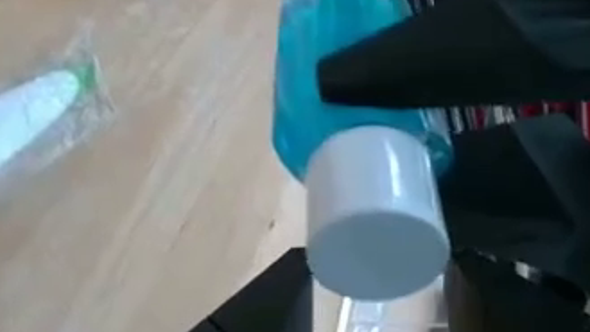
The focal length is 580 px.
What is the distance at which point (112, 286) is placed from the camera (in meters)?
0.174

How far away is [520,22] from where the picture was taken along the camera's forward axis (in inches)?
3.90

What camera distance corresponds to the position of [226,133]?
24.0 cm

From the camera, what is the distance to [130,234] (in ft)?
0.598

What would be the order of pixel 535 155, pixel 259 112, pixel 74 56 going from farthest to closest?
pixel 259 112, pixel 74 56, pixel 535 155

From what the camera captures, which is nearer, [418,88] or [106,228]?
[418,88]

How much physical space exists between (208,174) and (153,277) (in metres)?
0.049

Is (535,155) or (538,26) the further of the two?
(535,155)

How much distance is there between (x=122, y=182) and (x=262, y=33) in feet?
0.399

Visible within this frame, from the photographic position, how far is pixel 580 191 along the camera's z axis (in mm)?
128

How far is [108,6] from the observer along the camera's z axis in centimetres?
18.2

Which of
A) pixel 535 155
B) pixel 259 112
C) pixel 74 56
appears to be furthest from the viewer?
pixel 259 112

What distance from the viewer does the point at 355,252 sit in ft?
0.296

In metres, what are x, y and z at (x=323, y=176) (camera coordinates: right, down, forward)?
(0.005, 0.002, 0.098)

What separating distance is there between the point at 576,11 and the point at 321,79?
50mm

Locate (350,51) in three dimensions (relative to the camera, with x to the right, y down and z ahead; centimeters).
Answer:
(1.0, -2.1, 10.5)

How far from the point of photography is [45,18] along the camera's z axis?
15.9 cm

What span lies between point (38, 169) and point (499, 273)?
0.389ft

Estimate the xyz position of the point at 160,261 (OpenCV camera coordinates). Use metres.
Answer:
(-0.045, 0.032, 0.195)

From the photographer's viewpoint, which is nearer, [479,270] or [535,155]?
[479,270]

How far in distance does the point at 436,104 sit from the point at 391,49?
0.50 inches

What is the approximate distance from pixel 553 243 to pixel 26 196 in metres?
0.126

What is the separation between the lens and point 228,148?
0.785 feet
